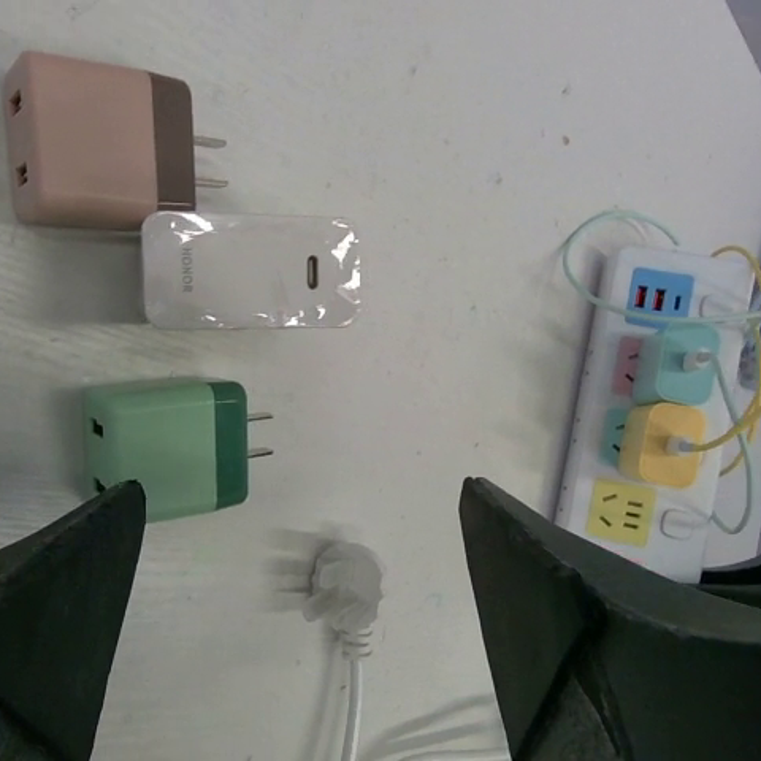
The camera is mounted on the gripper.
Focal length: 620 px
1. Could you estimate how far the green plug at 172,435 is from the fingertips of the gripper?
Options: 21.6 cm | 5.3 cm | 13.5 cm | 8.4 cm
5.3 cm
2. What lateral correction lines the TCP up with the yellow plug at 647,458?
Options: 17.0 cm right | 17.0 cm left
17.0 cm right
3. How far away is the long white plastic power strip from the hand's fingertips?
Options: 37.8 cm | 19.3 cm | 13.8 cm | 27.0 cm
27.0 cm
